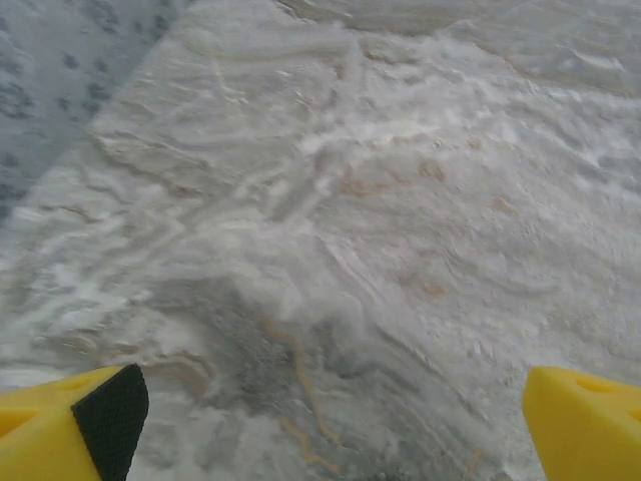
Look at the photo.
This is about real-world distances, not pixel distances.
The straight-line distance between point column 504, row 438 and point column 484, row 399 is 1.5 cm.
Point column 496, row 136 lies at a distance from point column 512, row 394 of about 14.8 cm.
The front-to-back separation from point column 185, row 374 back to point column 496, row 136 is 6.4 cm.
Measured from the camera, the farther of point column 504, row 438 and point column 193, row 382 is point column 193, row 382.
